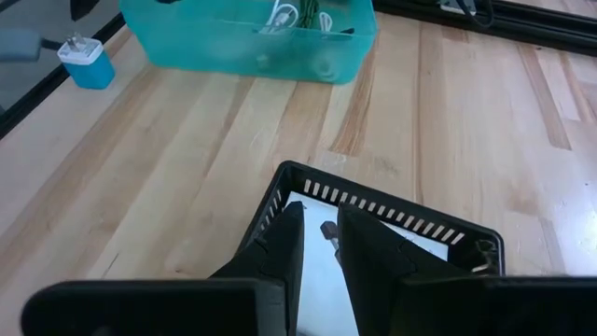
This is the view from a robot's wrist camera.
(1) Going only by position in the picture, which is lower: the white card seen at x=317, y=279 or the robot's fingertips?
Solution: the white card seen at x=317, y=279
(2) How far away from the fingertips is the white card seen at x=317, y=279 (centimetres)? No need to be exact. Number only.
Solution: 10
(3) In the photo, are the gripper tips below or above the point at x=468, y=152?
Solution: below
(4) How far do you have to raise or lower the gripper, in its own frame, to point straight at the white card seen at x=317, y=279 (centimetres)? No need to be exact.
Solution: 8 down
